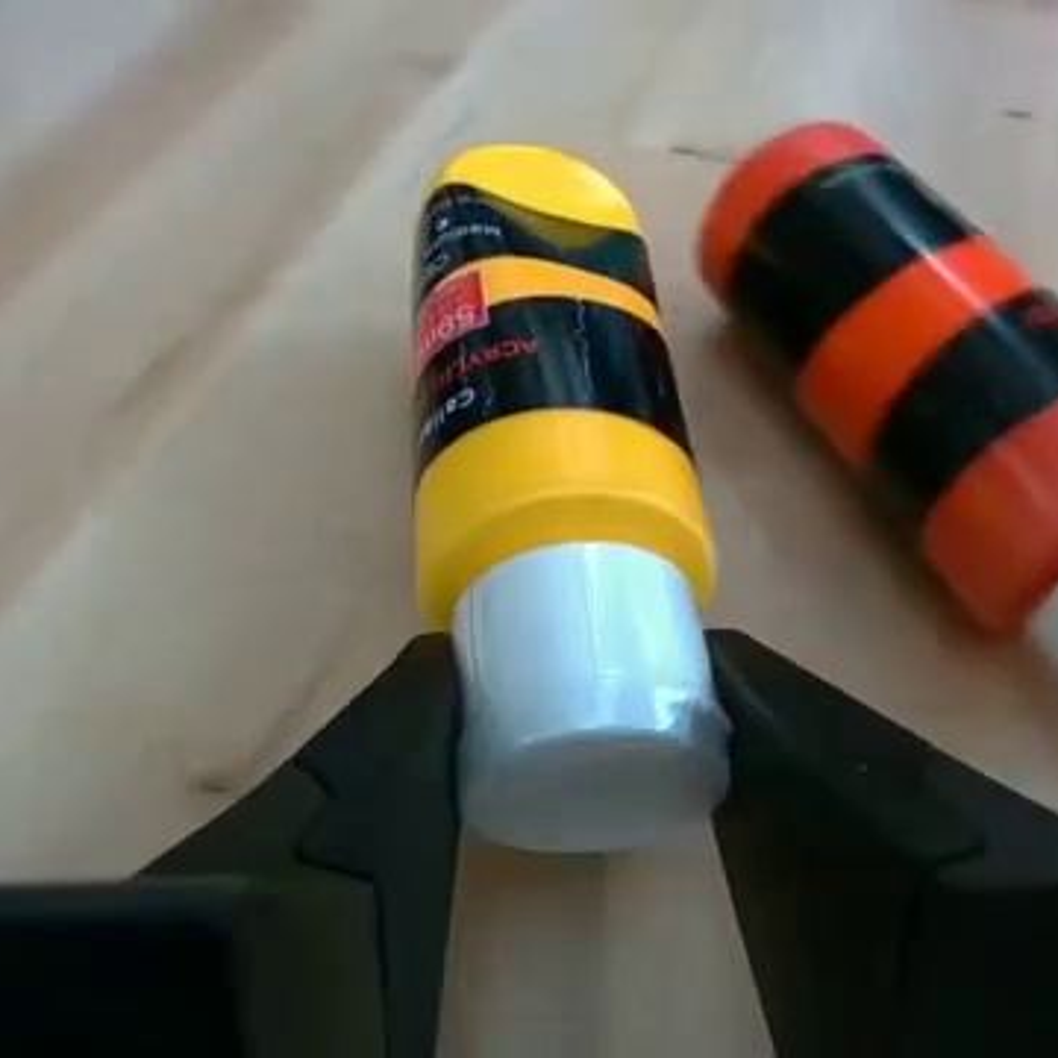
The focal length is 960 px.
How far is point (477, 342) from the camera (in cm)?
11.6
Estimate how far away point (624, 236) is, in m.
0.13
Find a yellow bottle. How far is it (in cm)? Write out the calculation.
Position in the image: (562, 527)
Edges: (415, 507), (696, 487)
Size in pixels = sqrt((696 - 415)**2 + (507 - 487)**2) = 282 px
Physical size ~ 3.2 cm
Distance = focal length * physical size / size in pixels = 960 * 3.2 / 282 = 10.9 cm
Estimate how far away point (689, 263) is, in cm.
18.1
